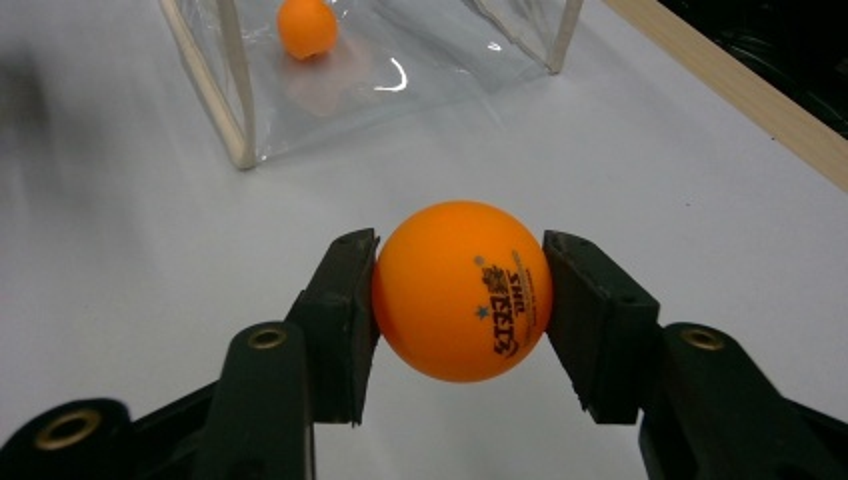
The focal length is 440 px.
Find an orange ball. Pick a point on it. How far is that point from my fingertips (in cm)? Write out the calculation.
Where the fingertips would meet: pixel (457, 264), depth ≈ 11.2 cm
Orange ball: pixel (307, 27), depth ≈ 27.5 cm
Ahead = object depth - fingertip depth = 27.5 - 11.2 = 16.3 cm
Right of the fingertips ≈ -8.3 cm
Down from the fingertips ≈ -14.2 cm
Distance = √(ahead² + right² + down²) = √(16.3² + (-8.3)² + (-14.2)²) = 23.2 cm
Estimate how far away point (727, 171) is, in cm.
28.9
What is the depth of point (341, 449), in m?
0.177
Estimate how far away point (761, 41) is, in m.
1.516
